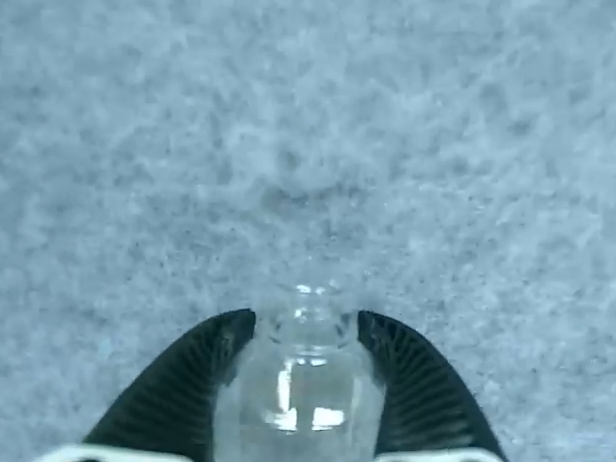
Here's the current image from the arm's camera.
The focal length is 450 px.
| foreground pick, point x=162, y=431 vs point x=362, y=117 | point x=162, y=431 |
| depth of point x=599, y=224 | 4.6 inches |
| lens-to-point x=163, y=102 distance | 4.4 inches |
